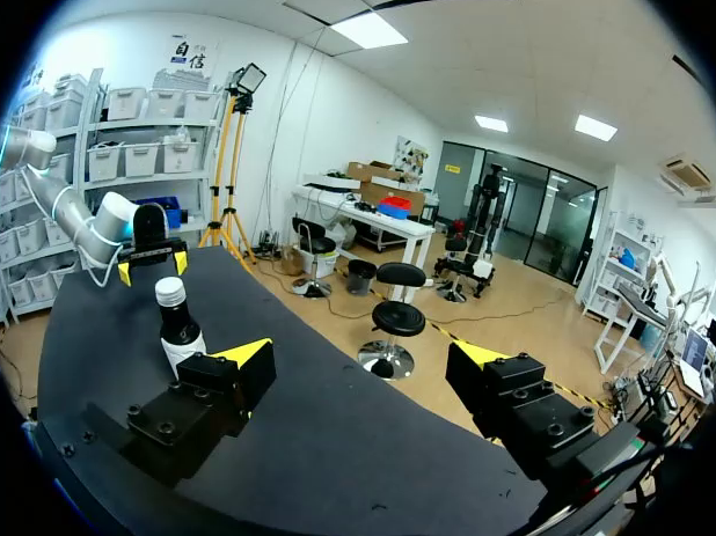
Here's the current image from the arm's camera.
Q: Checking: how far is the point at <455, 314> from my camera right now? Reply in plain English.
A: In camera coordinates, the point at <455, 314> has a depth of 220 cm.
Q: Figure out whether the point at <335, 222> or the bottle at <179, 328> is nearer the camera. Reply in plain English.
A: Of the bottle at <179, 328> and the point at <335, 222>, the lower depth value goes to the bottle at <179, 328>.
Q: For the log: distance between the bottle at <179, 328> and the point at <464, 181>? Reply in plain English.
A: The bottle at <179, 328> and the point at <464, 181> are 574 cm apart.
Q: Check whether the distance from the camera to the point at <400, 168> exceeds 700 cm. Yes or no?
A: No
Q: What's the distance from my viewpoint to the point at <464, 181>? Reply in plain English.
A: Along the camera's viewing axis, the point at <464, 181> is 493 cm out.
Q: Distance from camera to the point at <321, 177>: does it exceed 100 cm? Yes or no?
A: Yes
